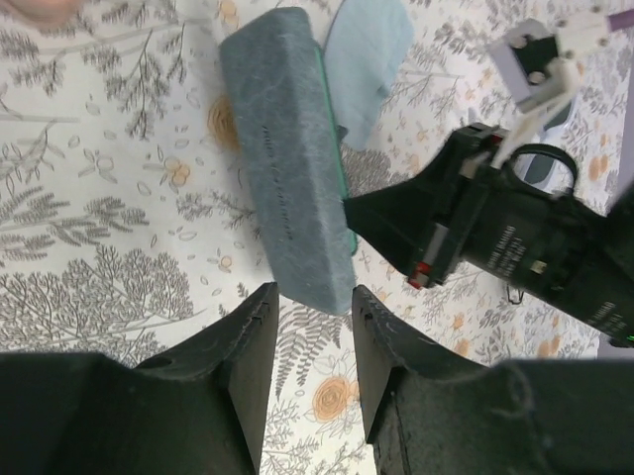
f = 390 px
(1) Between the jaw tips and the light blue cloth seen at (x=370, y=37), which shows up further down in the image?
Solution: the jaw tips
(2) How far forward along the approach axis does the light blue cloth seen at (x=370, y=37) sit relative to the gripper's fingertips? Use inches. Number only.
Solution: 9.9
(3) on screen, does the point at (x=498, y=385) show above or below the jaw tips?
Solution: below
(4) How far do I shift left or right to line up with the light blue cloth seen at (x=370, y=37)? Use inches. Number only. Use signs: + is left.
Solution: -1.7
